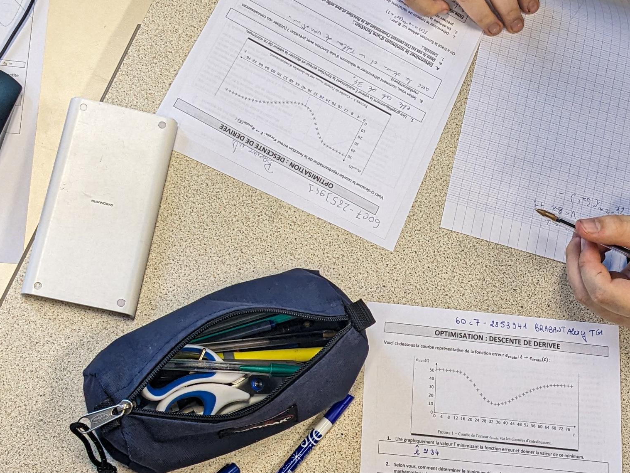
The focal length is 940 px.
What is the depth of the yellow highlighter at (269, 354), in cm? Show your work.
Opposite edges: (228, 357), (317, 353)
Physical size ≈ 6.6 cm
Apparent size = sqrt((317 - 228)^2 + (357 - 353)^2) = 89 px
Depth = focal length * physical size / apparent size = 940 * 6.6 / 89 = 69.7 cm
